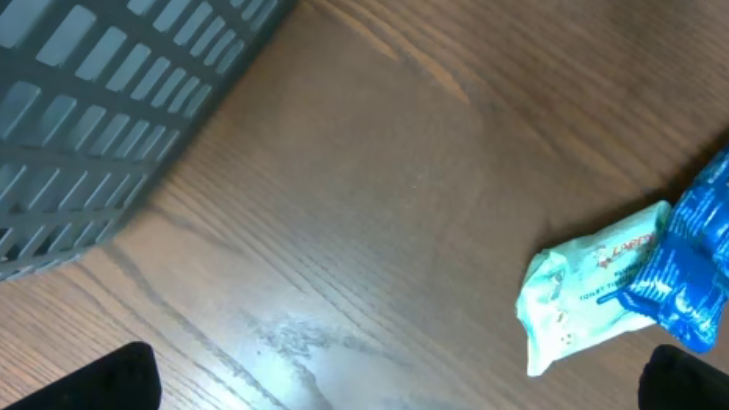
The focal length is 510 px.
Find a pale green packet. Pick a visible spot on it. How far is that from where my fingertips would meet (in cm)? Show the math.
Where the fingertips would meet: pixel (390, 373), depth ≈ 9.5 cm
Pale green packet: pixel (571, 316), depth ≈ 32.6 cm
Forward = object depth - fingertip depth = 32.6 - 9.5 = 23.1 cm
Right of the fingertips ≈ 11.4 cm
Down from the fingertips ≈ 4.5 cm
Total distance = √(forward² + right² + down²) = √(23.1² + 11.4² + 4.5²) = 26.1 cm
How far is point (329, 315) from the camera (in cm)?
37.0
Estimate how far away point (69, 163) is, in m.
0.247
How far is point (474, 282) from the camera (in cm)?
36.5
